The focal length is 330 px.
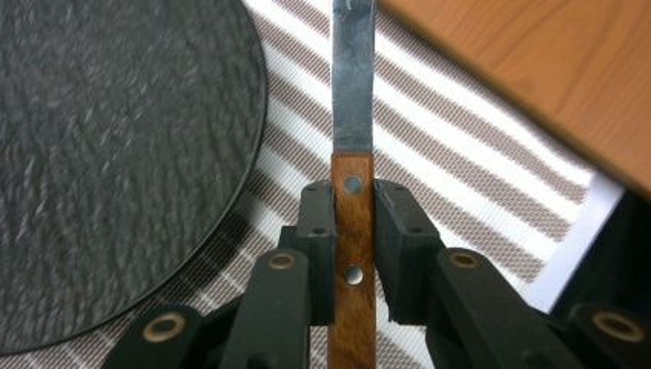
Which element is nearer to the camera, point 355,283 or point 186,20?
point 355,283

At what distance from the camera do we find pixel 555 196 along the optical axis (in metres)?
0.168

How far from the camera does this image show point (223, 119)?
0.533 ft

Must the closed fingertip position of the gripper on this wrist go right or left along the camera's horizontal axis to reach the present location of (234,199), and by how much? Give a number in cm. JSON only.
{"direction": "left", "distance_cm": 4.9}

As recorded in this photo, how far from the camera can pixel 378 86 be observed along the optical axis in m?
0.184

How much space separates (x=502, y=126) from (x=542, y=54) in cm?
5.2

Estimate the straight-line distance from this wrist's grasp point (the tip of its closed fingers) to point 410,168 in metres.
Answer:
0.070

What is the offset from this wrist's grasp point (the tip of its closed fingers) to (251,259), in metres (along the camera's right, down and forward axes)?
(-0.046, 0.028, 0.047)

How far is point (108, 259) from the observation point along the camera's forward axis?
5.68 inches

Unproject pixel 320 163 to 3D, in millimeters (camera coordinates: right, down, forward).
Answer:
(-3, -11, 173)

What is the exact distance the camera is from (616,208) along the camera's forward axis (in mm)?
168

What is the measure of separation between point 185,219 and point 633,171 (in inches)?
8.77

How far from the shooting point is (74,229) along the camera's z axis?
151 millimetres

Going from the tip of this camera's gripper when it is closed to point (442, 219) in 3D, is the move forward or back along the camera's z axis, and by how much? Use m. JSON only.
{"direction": "forward", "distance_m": 0.052}

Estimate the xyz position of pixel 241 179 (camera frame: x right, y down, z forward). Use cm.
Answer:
(-3.7, -0.2, 14.7)

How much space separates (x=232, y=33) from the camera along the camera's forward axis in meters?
0.170

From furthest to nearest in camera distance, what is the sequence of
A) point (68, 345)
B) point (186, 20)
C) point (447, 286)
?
point (186, 20) > point (68, 345) > point (447, 286)

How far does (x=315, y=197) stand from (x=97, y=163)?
0.130 metres

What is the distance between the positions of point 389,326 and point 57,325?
139 millimetres

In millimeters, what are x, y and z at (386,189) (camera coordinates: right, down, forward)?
(17, 1, 95)

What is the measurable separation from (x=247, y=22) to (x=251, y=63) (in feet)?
0.074

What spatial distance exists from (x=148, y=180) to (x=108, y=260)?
0.039 meters

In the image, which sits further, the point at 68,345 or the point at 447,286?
the point at 68,345

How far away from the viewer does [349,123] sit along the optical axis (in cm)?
9.6

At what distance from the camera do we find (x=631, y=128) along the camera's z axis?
0.176 metres

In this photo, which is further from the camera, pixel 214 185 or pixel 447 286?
pixel 214 185

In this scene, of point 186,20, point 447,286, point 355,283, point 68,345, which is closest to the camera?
point 447,286
